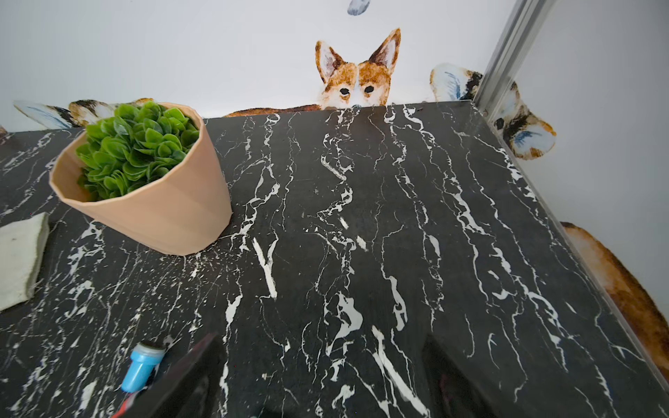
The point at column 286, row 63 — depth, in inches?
16.7
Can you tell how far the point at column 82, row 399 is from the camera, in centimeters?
21.6
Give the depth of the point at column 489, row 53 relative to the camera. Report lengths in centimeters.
41.4
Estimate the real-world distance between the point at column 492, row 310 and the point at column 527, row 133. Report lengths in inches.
12.1
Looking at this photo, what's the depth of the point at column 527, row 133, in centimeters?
38.6
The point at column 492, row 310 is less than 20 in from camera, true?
yep
